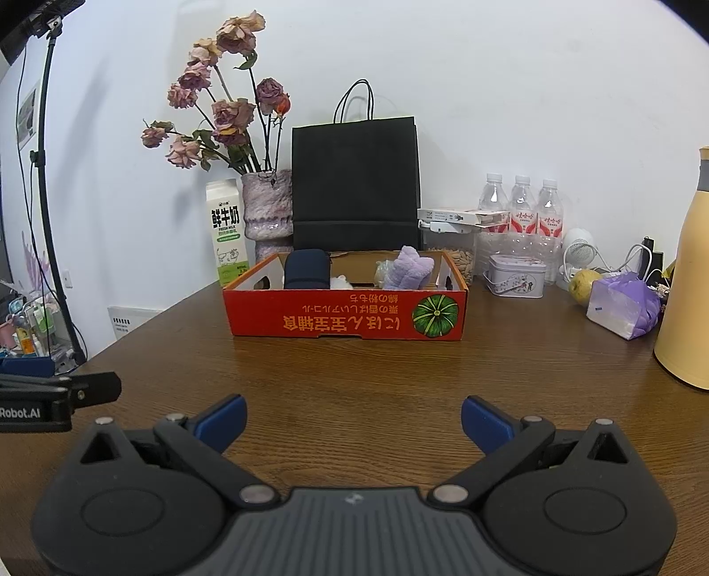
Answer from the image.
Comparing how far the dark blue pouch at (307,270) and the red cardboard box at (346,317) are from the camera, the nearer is the red cardboard box.
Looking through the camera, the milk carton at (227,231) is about 65.7cm away.
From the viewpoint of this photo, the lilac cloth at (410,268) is 47.5cm away.
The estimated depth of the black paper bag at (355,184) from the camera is 59.6cm.
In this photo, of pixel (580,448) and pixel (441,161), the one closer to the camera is pixel (580,448).
